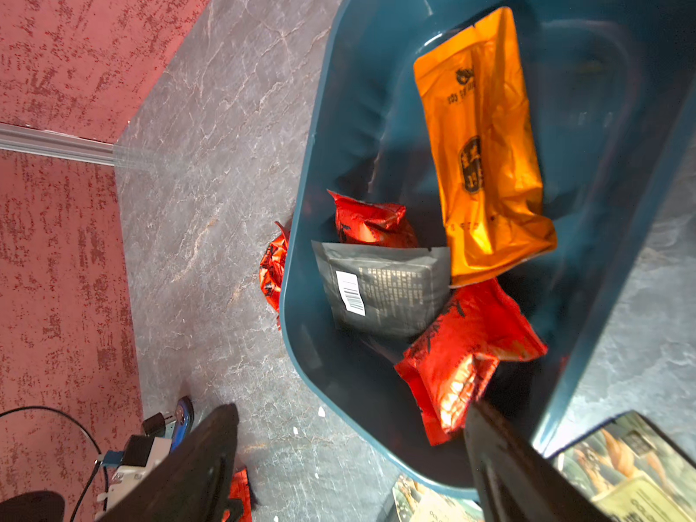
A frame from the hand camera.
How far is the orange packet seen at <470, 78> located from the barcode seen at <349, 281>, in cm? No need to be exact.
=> Straight-line distance, the orange packet seen at <470, 78> to the barcode seen at <349, 281>: 13 cm.
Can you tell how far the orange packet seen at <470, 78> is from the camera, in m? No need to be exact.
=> The orange packet seen at <470, 78> lies at roughly 0.16 m from the camera.
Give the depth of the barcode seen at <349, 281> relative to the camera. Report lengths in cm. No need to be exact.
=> The barcode seen at <349, 281> appears at a camera distance of 20 cm.
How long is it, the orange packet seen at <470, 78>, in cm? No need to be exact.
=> The longest visible dimension of the orange packet seen at <470, 78> is 12 cm.
